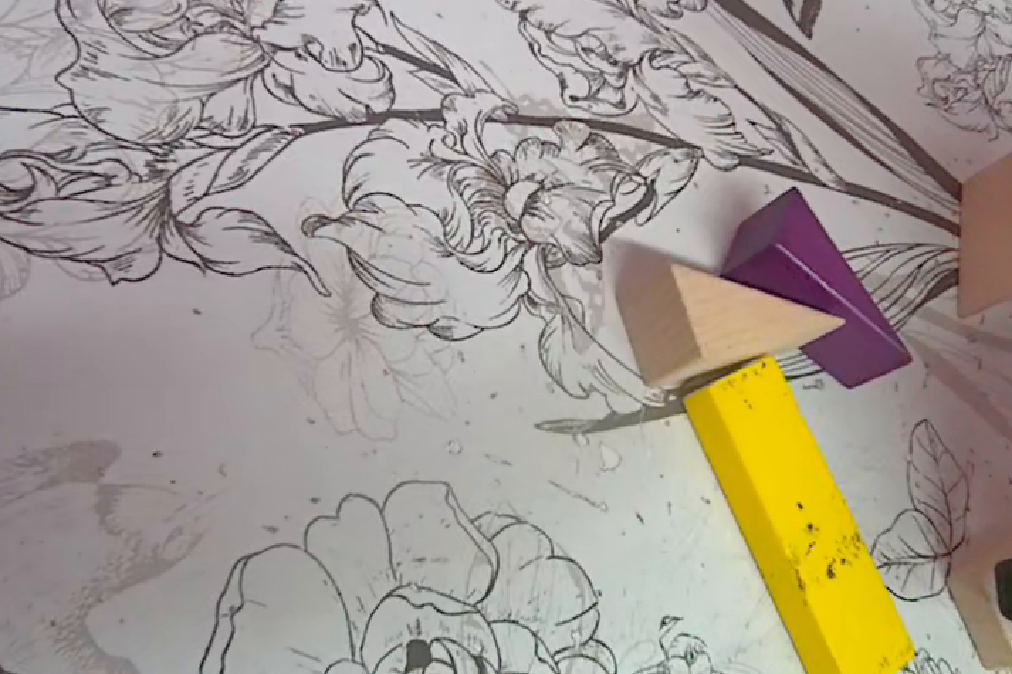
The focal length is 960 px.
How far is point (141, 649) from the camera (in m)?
0.201
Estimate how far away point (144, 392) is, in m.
0.221
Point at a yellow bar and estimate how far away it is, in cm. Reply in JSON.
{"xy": [832, 600], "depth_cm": 27.1}
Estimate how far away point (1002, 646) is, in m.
0.296
